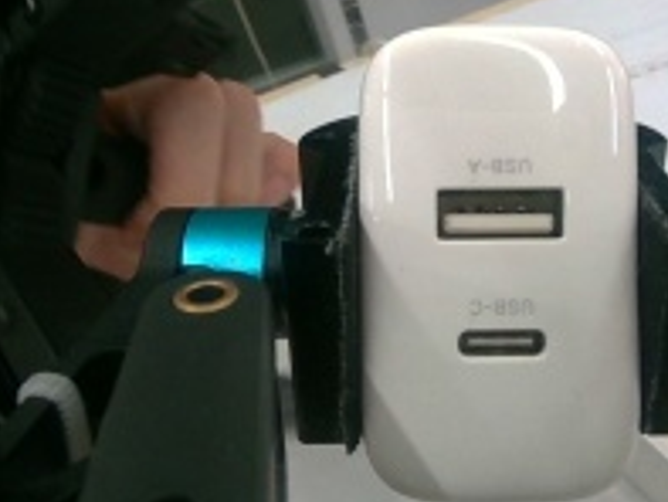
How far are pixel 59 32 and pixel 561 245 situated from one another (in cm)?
10.9

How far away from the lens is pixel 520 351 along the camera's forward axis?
90mm

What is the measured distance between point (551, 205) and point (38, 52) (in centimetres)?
11.0

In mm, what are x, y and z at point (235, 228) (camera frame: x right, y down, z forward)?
(-12, -3, 94)

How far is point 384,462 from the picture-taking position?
0.317 ft

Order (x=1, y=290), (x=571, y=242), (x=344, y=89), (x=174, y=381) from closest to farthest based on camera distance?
(x=174, y=381)
(x=571, y=242)
(x=1, y=290)
(x=344, y=89)

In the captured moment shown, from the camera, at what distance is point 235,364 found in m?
0.07

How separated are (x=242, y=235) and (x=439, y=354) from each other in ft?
0.09

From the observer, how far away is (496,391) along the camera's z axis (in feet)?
0.30

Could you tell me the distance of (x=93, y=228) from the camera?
0.622 feet

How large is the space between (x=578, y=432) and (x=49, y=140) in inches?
4.71

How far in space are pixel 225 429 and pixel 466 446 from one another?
0.140ft

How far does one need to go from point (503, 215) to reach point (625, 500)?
0.16 metres

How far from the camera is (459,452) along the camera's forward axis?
0.09 metres

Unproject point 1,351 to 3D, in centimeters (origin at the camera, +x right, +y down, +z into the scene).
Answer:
(-6.4, 1.9, 15.2)

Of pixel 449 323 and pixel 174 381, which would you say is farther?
pixel 449 323

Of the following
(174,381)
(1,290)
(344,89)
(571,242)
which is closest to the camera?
(174,381)

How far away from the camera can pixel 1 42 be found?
0.491ft

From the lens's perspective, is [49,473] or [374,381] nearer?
[49,473]

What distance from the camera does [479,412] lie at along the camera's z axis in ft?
0.30

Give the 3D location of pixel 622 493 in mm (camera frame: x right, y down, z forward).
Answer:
(86, 73, 214)

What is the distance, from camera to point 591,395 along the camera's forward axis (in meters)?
0.09

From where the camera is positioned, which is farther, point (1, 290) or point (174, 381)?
point (1, 290)
